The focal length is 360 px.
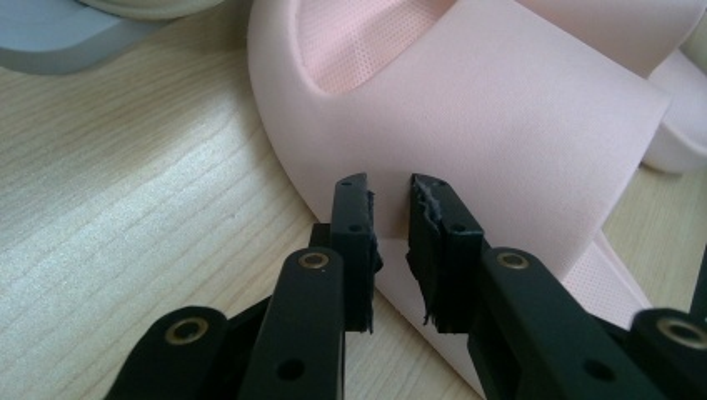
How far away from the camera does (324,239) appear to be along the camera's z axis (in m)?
0.08

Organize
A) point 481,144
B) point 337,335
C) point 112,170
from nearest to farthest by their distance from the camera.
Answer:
point 337,335 → point 481,144 → point 112,170

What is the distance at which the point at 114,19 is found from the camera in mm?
117

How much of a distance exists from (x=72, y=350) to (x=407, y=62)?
0.402 ft

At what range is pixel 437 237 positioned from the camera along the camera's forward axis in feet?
0.25

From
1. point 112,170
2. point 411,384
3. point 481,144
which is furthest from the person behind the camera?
point 411,384

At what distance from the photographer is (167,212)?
0.12 meters

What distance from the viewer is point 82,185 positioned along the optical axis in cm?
11.2

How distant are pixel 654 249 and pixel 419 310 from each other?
0.20 meters

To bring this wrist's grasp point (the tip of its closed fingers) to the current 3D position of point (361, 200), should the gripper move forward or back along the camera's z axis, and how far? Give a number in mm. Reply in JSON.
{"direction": "back", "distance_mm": 29}

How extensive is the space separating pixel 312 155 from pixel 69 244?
0.253 feet

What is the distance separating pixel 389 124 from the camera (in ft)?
0.30

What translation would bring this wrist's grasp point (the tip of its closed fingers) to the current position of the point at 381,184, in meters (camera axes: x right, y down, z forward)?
(-0.003, -0.006, -0.014)

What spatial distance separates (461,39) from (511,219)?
0.05m

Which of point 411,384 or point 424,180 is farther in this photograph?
point 411,384

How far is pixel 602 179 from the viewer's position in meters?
0.09

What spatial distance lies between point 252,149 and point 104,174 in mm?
48

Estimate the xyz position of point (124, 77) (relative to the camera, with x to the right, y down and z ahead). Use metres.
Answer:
(-0.080, -0.043, 0.125)

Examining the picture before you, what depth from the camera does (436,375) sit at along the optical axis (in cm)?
14.4

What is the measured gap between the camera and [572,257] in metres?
0.08

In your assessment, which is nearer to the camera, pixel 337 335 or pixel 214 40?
pixel 337 335

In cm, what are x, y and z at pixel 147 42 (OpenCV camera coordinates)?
(-7.5, -5.8, 13.1)

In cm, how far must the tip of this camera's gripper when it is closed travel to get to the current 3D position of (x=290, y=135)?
3.7

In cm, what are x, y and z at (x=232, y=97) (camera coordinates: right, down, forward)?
(-4.7, -4.0, 13.9)

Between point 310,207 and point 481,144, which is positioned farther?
point 310,207

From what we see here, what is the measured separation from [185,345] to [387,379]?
0.10 m

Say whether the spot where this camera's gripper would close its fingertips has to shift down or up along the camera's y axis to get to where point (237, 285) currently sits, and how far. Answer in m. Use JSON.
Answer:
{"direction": "down", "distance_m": 0.027}
